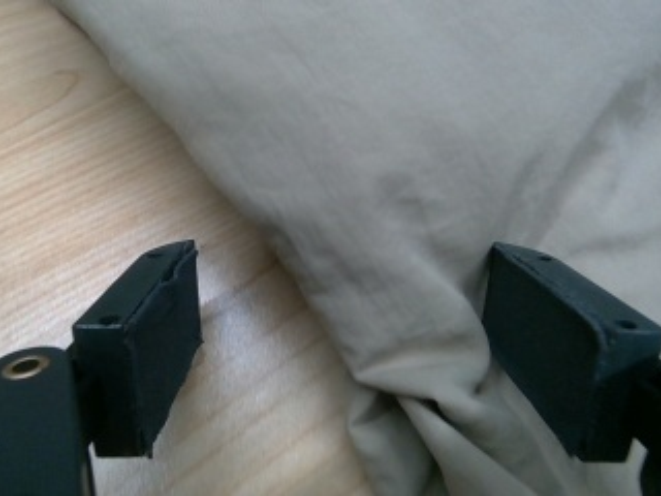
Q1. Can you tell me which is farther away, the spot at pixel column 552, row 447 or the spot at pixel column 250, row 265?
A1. spot at pixel column 250, row 265

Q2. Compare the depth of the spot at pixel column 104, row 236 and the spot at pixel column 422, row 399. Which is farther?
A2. spot at pixel column 104, row 236

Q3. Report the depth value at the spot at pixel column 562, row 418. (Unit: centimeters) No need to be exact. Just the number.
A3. 8

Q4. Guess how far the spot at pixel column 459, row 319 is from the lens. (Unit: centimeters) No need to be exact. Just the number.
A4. 9

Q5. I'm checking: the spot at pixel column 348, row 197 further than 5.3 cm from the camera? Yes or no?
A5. yes

